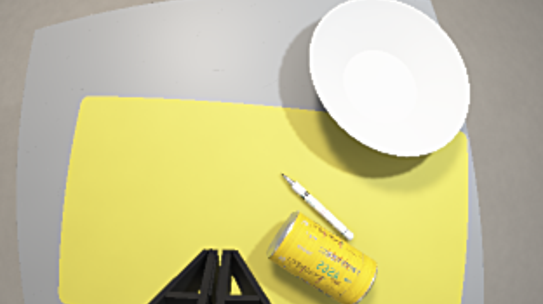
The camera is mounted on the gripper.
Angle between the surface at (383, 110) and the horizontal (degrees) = 0
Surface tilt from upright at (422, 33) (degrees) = 44
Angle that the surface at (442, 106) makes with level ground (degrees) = 45
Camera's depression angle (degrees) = 77
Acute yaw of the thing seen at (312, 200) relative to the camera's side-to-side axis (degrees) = 43
